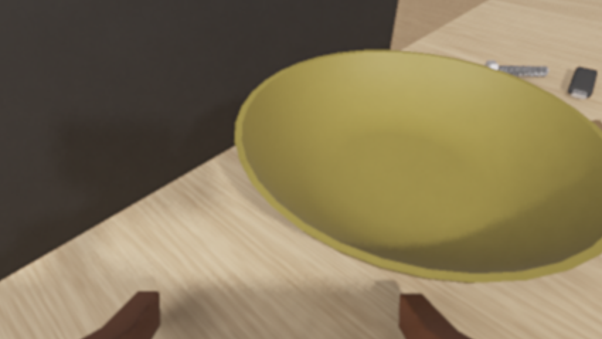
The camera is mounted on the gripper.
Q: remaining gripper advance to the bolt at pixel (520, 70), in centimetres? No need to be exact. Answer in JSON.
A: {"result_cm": 15}
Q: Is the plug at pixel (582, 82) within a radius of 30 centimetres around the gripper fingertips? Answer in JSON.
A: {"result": true}
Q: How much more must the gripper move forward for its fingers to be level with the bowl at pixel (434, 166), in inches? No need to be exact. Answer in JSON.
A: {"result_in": 3}
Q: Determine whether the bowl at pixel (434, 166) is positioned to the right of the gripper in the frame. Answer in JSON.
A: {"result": true}
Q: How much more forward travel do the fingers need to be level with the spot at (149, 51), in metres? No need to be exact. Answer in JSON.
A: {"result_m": 0.32}
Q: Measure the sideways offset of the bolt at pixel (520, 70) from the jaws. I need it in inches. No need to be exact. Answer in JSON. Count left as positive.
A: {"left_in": -7}
